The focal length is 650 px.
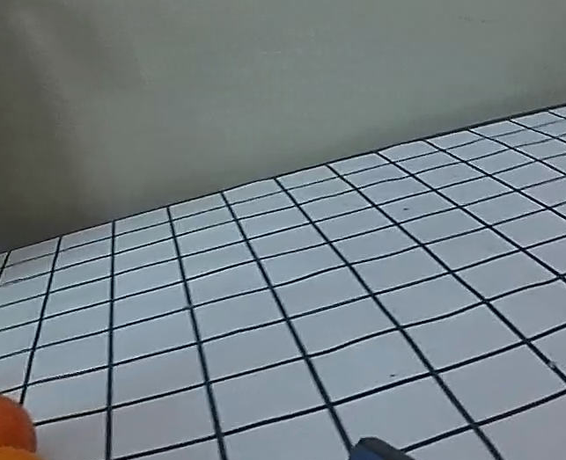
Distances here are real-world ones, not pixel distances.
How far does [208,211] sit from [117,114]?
0.120m

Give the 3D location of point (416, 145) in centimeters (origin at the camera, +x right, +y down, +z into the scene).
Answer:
(11.8, -7.4, 56.7)

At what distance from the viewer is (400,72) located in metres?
0.585

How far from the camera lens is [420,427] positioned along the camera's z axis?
238 millimetres

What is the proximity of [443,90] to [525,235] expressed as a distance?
26.3cm

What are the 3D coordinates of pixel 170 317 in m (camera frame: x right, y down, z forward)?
(-0.062, 0.049, 0.358)

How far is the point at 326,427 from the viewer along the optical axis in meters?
0.249

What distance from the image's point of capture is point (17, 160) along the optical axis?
533mm

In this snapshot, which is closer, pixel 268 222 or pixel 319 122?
pixel 268 222

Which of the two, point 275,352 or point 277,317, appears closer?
point 275,352

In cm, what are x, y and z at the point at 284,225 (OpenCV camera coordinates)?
(0.1, -0.3, 45.6)

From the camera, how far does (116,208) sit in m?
0.564

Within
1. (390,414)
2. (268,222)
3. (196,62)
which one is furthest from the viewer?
(196,62)

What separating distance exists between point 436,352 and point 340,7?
370 mm

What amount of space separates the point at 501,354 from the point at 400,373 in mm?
46

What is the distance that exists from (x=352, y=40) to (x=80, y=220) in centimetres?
29.0

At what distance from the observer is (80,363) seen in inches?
12.92

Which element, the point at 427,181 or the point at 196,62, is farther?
the point at 196,62

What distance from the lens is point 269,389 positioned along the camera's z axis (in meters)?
0.280

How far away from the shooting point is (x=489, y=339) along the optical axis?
0.283 meters

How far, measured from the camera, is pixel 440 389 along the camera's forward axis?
0.257m

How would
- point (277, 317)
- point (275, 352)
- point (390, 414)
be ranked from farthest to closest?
point (277, 317) > point (275, 352) > point (390, 414)

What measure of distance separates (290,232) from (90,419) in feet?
0.669
